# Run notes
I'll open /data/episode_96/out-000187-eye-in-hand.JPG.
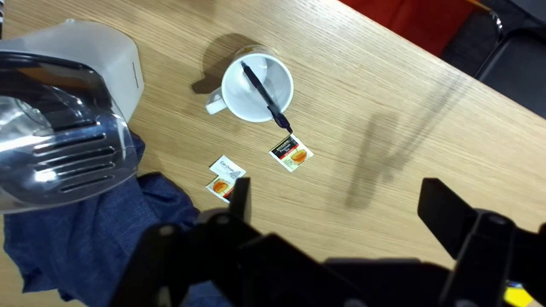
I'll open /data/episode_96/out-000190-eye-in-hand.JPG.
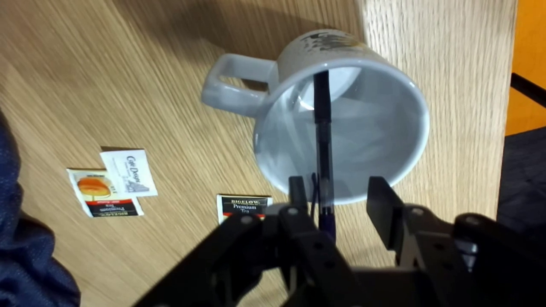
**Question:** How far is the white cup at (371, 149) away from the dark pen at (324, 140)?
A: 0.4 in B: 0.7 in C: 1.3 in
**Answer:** C

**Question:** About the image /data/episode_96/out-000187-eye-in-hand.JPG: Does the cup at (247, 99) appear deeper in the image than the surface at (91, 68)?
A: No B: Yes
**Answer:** B

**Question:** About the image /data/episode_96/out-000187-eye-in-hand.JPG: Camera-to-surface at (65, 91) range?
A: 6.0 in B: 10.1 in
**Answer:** B

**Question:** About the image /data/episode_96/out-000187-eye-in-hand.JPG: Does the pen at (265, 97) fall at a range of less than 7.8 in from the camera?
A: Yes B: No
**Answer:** B

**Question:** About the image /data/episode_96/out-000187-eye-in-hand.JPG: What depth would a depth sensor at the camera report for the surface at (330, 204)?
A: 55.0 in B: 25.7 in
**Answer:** B

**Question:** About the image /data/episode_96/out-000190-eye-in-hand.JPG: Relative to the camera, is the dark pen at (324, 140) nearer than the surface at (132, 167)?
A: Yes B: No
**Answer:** A

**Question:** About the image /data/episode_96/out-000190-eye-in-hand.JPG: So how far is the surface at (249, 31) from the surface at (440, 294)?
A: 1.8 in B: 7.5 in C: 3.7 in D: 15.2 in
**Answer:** B

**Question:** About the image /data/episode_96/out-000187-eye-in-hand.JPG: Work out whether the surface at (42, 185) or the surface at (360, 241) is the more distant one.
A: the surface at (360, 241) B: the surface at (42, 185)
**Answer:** A

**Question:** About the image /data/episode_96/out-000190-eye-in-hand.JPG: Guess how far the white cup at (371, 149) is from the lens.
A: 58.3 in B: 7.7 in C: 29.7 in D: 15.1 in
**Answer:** B

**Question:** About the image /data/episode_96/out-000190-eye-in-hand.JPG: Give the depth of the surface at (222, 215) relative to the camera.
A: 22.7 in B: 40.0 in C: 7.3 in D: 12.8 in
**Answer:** D

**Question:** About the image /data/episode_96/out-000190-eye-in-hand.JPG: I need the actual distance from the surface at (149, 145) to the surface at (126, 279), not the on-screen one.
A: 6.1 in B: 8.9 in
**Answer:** B

